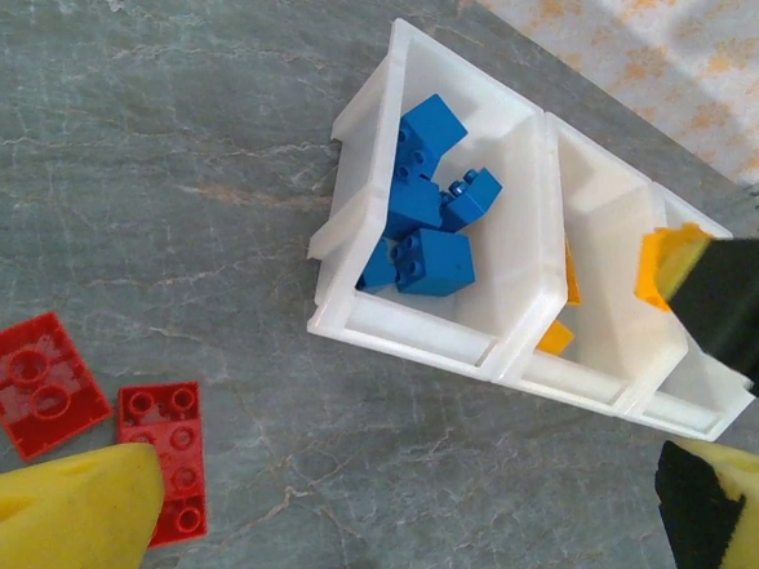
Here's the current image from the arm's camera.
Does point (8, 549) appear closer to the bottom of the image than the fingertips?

Yes.

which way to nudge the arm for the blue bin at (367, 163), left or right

Pretty sure it's left.

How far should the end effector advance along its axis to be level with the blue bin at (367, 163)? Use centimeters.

19.4 centimeters or so.

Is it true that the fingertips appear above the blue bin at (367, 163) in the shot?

No.

